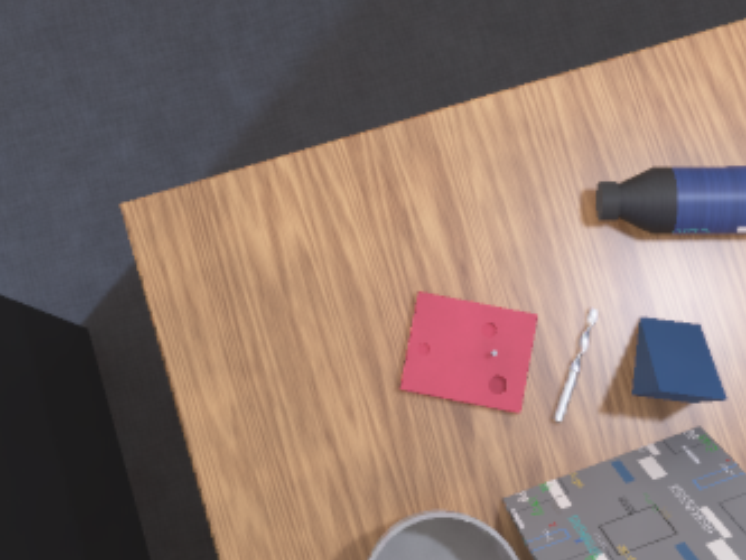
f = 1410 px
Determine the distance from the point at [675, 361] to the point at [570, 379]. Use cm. 9
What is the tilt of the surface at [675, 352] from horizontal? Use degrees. 59
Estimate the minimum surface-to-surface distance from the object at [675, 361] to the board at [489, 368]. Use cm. 8
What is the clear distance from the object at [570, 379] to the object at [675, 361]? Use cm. 3
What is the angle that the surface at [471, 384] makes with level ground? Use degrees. 0
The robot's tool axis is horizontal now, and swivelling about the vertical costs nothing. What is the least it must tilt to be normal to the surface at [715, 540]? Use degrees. 24
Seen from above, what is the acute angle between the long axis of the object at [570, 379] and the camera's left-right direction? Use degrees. 70
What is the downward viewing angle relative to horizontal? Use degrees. 84
